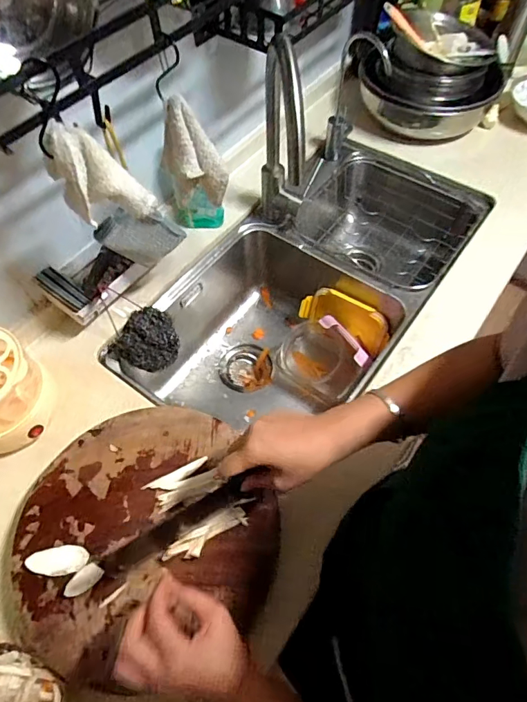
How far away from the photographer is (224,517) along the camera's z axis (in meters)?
0.548

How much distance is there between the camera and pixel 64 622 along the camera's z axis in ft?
1.647

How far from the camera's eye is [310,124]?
43.33 inches

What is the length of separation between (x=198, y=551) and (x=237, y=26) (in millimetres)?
752

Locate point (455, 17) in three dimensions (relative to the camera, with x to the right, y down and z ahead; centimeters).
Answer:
(40.3, -70.1, 94.3)

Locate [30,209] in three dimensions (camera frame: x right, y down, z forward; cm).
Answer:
(-32.1, -19.5, 61.8)

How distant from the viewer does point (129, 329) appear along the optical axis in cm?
72.9

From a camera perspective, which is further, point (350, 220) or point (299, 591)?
point (350, 220)

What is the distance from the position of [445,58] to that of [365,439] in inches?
33.21

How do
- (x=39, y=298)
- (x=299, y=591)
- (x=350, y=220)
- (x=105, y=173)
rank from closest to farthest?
(x=105, y=173), (x=299, y=591), (x=39, y=298), (x=350, y=220)

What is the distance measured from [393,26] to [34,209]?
0.794 meters

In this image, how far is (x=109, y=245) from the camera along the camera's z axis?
0.638m

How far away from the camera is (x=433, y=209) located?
94.2cm

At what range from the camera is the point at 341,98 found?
1.028 meters

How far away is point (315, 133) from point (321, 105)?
7.8 cm

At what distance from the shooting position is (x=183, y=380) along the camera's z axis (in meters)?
0.926

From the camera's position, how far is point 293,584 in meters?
0.535

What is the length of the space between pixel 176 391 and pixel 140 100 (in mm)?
515

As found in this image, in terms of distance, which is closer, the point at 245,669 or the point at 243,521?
the point at 245,669

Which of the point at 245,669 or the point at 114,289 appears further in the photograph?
the point at 114,289

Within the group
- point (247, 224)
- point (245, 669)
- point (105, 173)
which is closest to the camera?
point (245, 669)

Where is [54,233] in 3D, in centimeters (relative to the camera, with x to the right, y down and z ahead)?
(-31.1, -17.6, 67.0)

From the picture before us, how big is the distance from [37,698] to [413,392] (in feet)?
1.703
